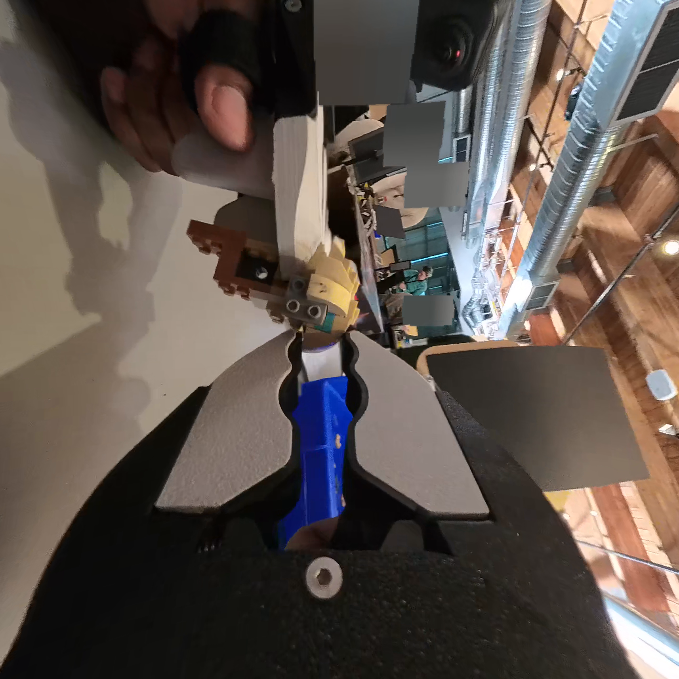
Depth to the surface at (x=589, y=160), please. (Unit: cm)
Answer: 289.1
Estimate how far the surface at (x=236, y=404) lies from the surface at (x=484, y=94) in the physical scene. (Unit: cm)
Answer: 666.5
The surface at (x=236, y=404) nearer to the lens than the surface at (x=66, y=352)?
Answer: Yes.
